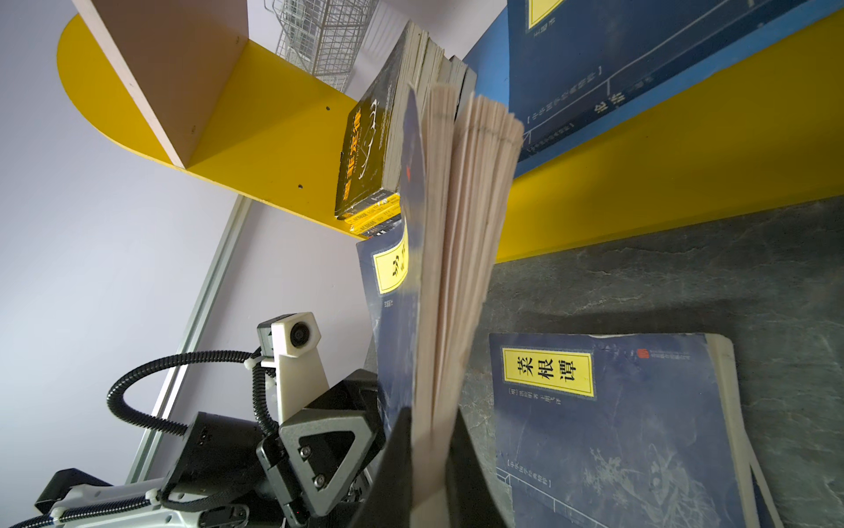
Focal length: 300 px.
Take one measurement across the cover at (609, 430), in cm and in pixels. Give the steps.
True span ≈ 18.0 cm
Edges: (496, 430), (726, 430)
Span in pixels = 726 − 496 = 230 px
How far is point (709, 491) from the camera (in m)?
0.16
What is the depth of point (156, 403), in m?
0.62
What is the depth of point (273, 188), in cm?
40.1
